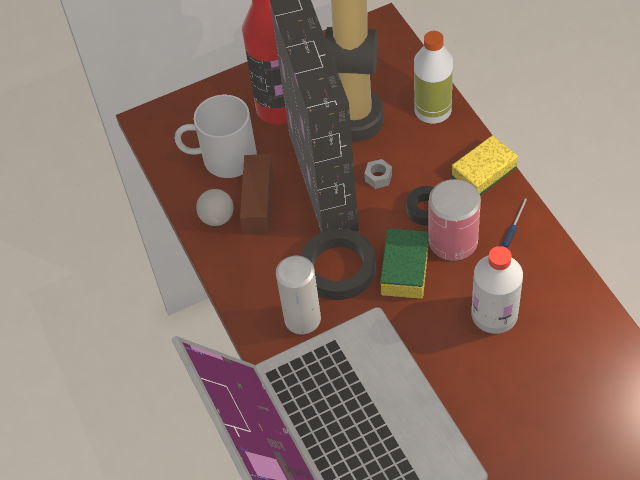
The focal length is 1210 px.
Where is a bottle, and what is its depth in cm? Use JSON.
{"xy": [496, 291], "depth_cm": 163.1}
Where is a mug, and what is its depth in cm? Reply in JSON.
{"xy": [221, 122], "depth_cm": 192.6}
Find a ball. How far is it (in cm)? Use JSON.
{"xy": [214, 207], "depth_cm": 181.7}
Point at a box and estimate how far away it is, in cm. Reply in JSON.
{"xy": [316, 113], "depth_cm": 159.3}
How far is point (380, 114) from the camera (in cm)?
192.1
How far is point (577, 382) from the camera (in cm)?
166.6
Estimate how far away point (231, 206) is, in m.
1.83
